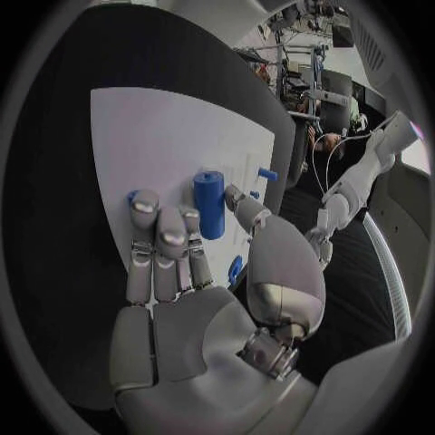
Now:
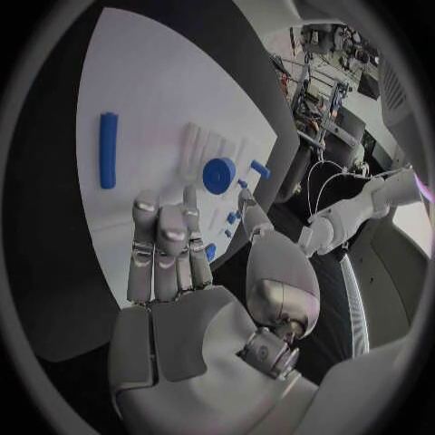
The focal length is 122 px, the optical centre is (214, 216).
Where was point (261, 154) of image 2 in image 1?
[264, 160]
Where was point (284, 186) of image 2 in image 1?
[291, 171]
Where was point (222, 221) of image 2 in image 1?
[243, 233]
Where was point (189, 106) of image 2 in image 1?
[196, 154]
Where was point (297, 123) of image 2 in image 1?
[287, 105]
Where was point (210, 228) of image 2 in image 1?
[235, 242]
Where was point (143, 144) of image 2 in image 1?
[166, 204]
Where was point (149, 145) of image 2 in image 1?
[171, 202]
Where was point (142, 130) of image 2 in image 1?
[163, 193]
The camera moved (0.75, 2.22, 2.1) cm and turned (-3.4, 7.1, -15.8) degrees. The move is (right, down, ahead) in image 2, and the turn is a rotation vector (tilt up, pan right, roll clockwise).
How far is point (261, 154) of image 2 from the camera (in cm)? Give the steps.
In image 1: (264, 160)
Lens distortion: too large to triangulate
Depth ≈ 26.8 cm
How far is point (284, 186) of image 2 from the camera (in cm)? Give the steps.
In image 1: (291, 171)
Lens distortion: too large to triangulate
Depth ≈ 120.8 cm
